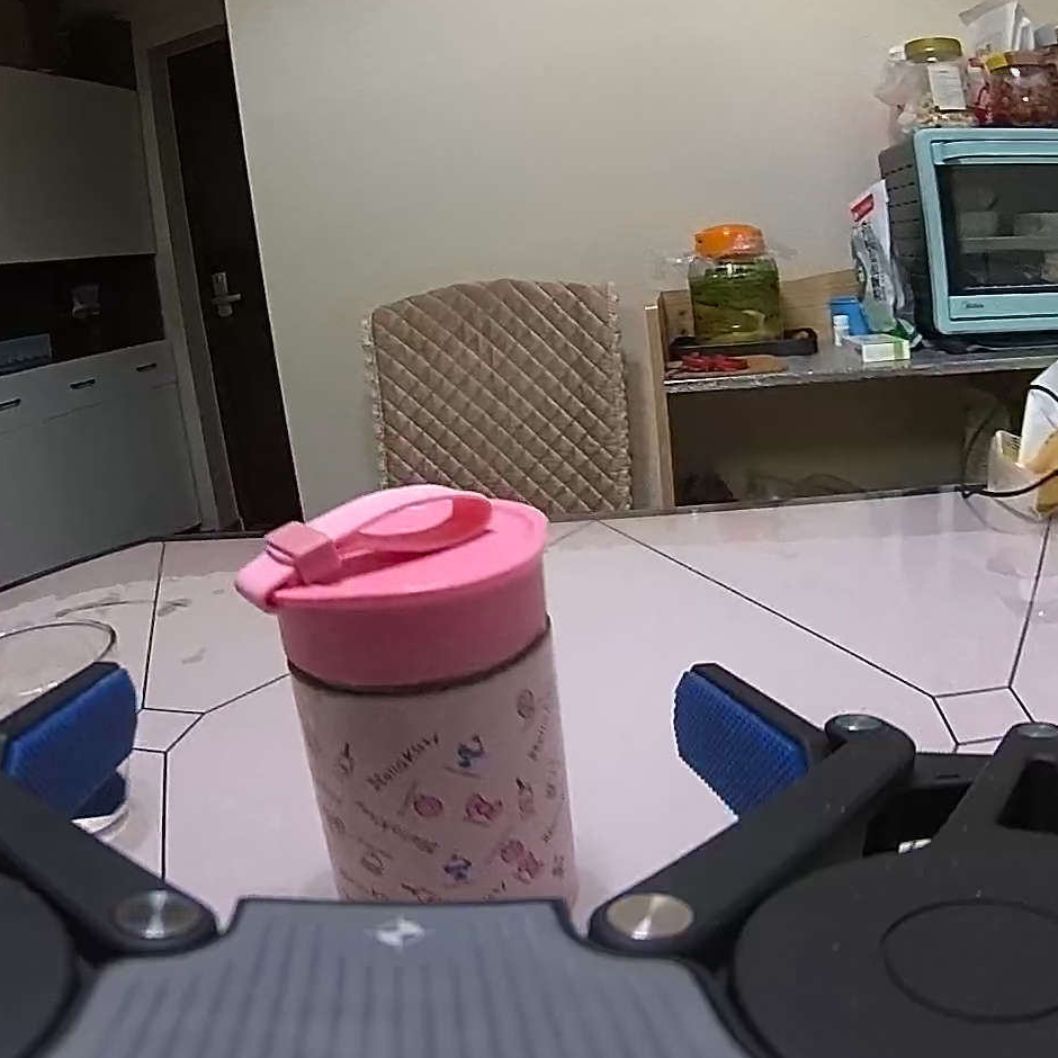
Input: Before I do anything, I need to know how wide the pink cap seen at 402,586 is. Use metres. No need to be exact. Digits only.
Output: 0.08
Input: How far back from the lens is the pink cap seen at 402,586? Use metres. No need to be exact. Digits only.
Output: 0.21
